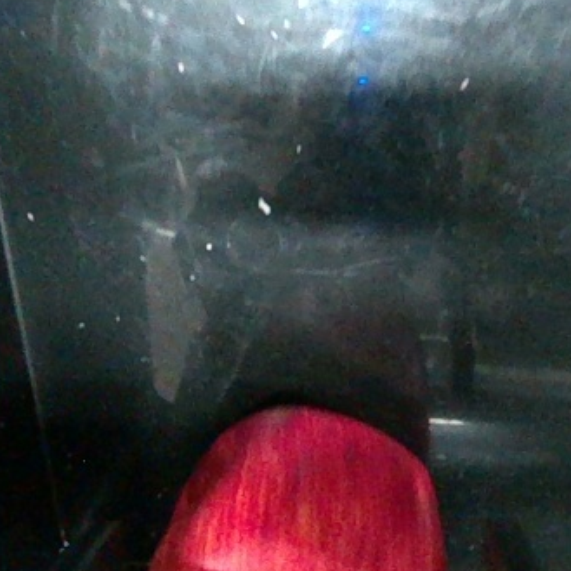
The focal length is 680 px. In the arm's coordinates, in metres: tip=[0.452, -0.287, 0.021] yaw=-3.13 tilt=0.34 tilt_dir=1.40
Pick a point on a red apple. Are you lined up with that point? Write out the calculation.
Red apple: pixel (294, 549)
Going straight down, the gripper lands at: (305, 539)
Error right in the image ≈ 0.001 m
Error up in the image ≈ 0.019 m
Image right, in the arm's axes = (cos(yaw), sin(yaw)) = (cos(-3.13), sin(-3.13)) = (-1.000, -0.012)
Image up, in the arm's axes = (-sin(yaw), cos(yaw)) = (0.012, -1.000)
Move = error right × image right + error up × image up = 0.001 × (-1.000, -0.012) + 0.019 × (0.012, -1.000) = (-0.001, -0.019) m
Goal = tip + move = (0.452, -0.287) + (-0.001, -0.019) = (0.451, -0.306) m
Distance to move = √((-0.001)² + (-0.019)²) = 0.019 m
Lined up (within 0.02 m)? 0.019 < 0.02, so yes
